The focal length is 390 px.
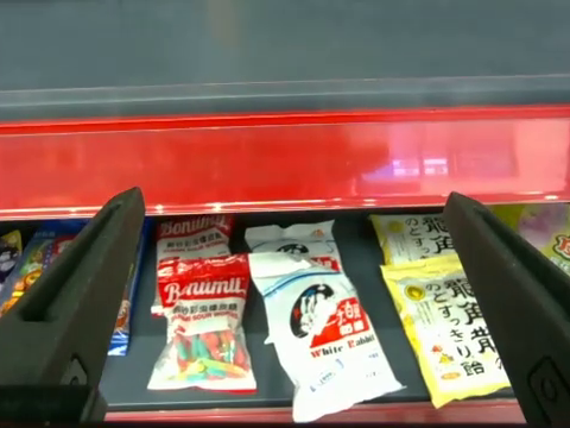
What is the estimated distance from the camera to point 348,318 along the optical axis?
1.513 ft

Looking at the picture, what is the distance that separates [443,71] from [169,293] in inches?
17.34

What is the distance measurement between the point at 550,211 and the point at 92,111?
0.498m

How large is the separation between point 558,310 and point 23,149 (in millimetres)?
178

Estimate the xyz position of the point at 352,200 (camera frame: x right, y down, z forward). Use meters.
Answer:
(0.027, -0.005, 0.162)

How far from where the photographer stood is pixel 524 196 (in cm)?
16.4

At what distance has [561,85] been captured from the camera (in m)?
0.153

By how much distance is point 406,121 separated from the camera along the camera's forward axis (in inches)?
5.95

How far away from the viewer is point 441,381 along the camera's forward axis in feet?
1.479

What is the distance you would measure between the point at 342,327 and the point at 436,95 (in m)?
0.354

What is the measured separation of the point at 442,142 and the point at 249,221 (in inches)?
18.66

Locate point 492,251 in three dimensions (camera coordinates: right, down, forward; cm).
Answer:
(5.4, 1.0, 10.3)

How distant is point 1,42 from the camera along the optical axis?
0.186m

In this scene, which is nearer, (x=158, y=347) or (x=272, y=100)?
(x=272, y=100)

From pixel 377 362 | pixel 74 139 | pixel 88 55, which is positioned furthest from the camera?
pixel 377 362

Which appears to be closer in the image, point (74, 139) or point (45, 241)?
point (74, 139)

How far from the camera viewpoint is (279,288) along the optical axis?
0.472m

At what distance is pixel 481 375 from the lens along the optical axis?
0.452 m

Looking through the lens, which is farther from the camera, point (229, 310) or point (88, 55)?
point (229, 310)

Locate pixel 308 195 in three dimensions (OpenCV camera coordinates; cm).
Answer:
(0.9, -0.7, 16.0)

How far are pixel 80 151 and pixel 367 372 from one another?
1.303ft

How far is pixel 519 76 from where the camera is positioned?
0.153 metres

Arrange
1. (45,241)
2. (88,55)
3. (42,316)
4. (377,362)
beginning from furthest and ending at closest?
(45,241)
(377,362)
(88,55)
(42,316)
